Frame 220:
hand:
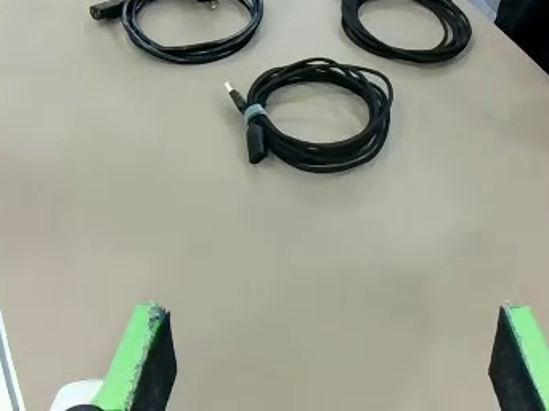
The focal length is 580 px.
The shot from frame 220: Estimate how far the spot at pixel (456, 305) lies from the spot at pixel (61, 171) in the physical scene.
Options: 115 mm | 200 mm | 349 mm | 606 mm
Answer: 349 mm
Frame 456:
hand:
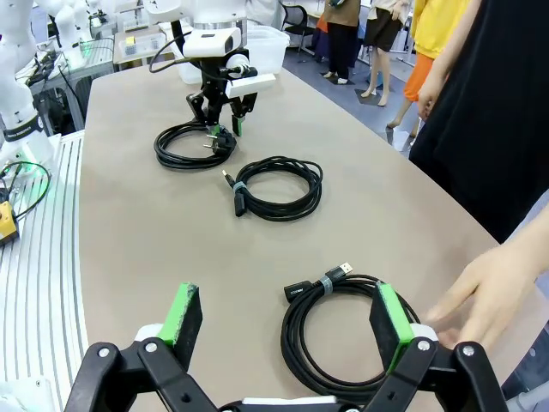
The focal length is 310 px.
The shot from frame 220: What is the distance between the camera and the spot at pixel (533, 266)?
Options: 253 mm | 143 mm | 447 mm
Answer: 447 mm
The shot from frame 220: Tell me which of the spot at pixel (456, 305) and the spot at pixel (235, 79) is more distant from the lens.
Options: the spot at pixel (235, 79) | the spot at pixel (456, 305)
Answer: the spot at pixel (235, 79)
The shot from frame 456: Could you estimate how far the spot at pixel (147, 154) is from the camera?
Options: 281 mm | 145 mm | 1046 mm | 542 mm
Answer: 542 mm
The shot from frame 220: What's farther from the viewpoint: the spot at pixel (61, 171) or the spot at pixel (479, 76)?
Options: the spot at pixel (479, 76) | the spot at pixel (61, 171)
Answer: the spot at pixel (479, 76)
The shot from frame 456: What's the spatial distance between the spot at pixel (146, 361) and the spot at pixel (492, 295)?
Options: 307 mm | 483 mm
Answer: 307 mm
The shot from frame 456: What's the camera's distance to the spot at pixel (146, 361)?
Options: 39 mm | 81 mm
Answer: 81 mm
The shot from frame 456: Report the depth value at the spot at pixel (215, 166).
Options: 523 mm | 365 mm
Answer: 523 mm
